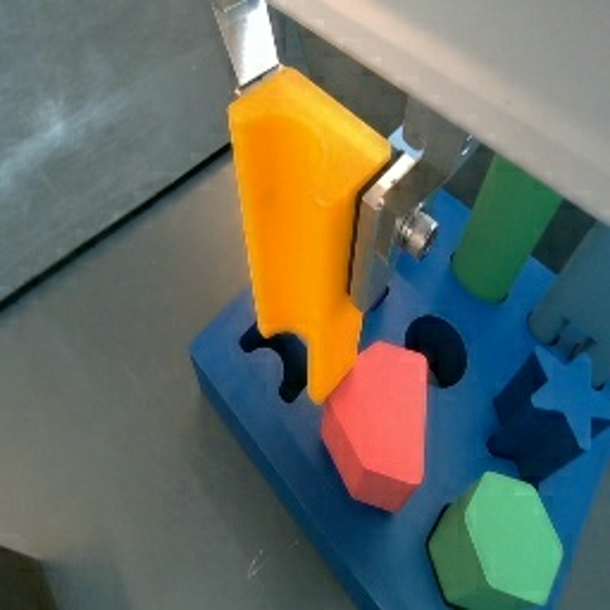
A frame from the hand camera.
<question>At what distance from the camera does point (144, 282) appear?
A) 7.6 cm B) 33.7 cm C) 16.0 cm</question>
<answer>B)</answer>
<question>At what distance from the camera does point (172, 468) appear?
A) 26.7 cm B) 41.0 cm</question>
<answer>A)</answer>
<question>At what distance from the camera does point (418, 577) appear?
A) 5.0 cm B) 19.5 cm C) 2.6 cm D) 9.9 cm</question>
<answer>B)</answer>
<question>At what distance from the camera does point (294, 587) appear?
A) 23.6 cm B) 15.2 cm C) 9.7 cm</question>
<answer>A)</answer>
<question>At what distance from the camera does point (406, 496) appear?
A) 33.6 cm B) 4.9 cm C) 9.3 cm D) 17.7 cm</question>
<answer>D)</answer>
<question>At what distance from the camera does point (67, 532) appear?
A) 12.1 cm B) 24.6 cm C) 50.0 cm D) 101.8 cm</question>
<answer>B)</answer>
